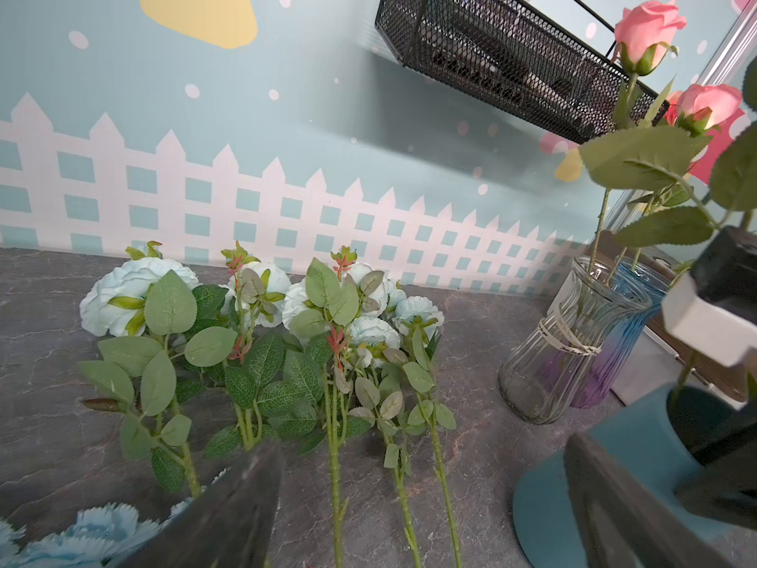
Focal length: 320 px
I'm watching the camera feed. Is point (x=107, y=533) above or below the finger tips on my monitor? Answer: below
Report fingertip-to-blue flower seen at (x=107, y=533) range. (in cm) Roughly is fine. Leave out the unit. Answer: 22
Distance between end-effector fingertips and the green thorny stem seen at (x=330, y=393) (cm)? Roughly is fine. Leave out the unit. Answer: 24
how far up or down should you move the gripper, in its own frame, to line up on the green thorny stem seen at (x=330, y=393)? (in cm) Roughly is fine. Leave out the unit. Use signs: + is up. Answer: -15
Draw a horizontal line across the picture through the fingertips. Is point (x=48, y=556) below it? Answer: yes
